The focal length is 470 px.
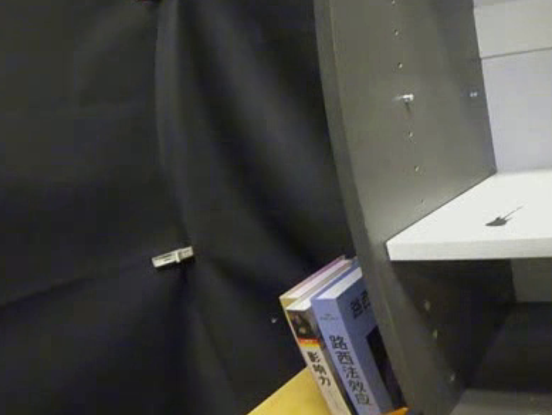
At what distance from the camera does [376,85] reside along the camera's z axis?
326 millimetres

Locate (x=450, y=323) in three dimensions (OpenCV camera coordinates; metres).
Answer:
(0.155, 0.123, 0.387)

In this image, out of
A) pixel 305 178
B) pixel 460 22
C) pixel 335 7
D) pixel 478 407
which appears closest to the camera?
pixel 335 7

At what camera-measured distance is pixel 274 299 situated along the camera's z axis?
3.165 ft

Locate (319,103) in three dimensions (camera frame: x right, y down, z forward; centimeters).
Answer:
(6.9, -20.6, 80.1)

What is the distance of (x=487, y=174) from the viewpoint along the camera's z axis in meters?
0.464

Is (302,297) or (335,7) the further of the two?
(302,297)

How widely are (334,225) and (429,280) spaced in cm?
46.3

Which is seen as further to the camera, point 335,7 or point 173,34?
point 173,34

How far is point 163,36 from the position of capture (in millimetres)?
1020

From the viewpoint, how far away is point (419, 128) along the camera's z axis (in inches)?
14.39

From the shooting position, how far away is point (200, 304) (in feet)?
3.514

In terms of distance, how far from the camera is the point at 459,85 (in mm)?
425

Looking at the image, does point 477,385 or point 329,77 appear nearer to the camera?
point 329,77

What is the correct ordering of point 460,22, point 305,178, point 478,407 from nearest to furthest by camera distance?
point 478,407, point 460,22, point 305,178

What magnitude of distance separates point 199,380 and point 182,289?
0.771 ft

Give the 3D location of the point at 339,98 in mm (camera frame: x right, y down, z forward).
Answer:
(39, -80, 296)

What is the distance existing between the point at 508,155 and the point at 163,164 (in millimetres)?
781

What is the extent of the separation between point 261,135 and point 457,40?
1.697 ft

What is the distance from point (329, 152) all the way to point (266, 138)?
0.153m

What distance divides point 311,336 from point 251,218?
487 mm

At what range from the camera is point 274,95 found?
2.839 feet

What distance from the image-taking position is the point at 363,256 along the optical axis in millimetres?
319
